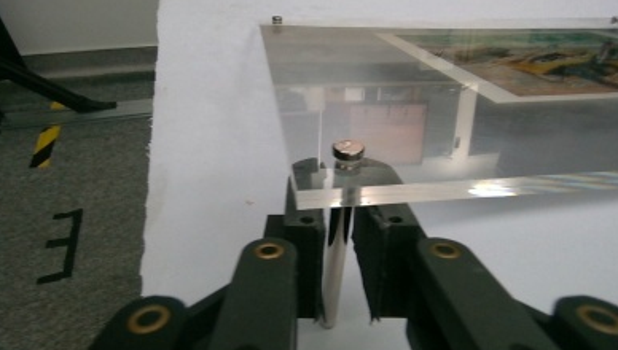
* **depth at the cap screw near column 348, row 151 (millimeters):** 87
* **which farther pixel column 120, row 48 vs pixel column 523, row 24:** pixel column 120, row 48
* **pixel column 328, row 8 depth from viewpoint (millimeters):** 322
